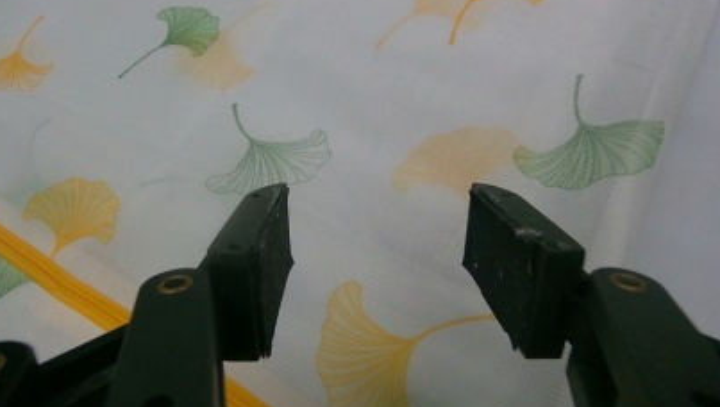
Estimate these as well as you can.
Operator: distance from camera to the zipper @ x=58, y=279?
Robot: About 16.1 centimeters.
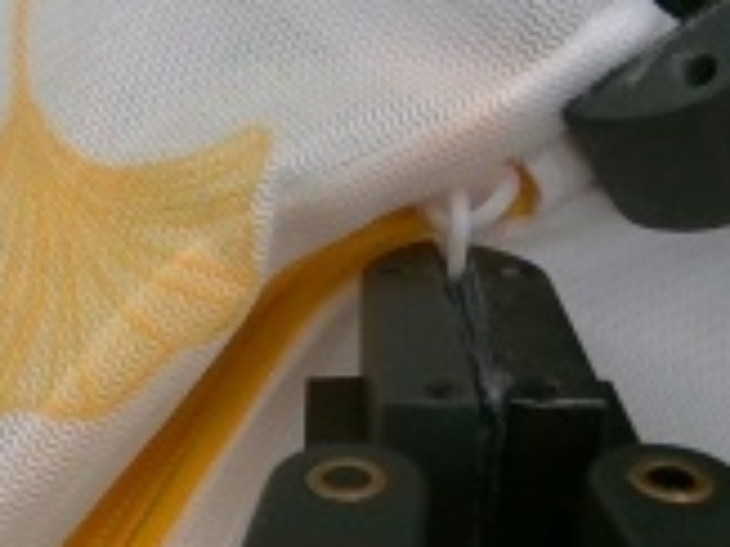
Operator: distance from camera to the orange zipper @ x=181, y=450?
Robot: About 10.3 centimeters.
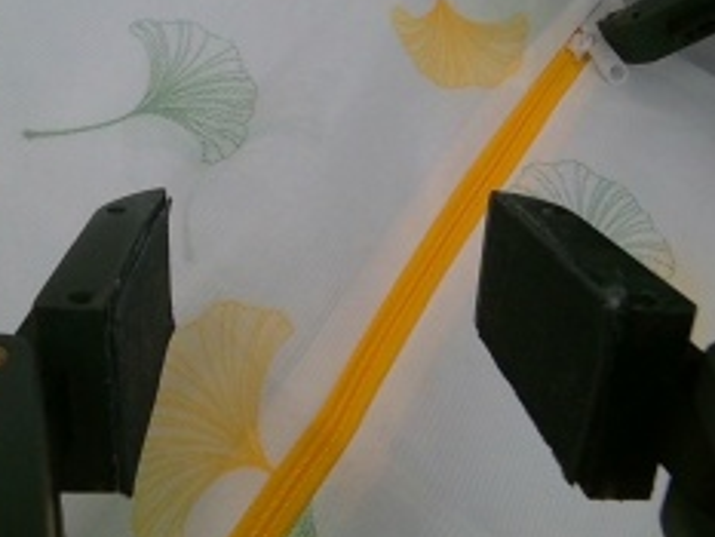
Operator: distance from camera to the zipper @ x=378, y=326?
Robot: About 17.9 centimeters.
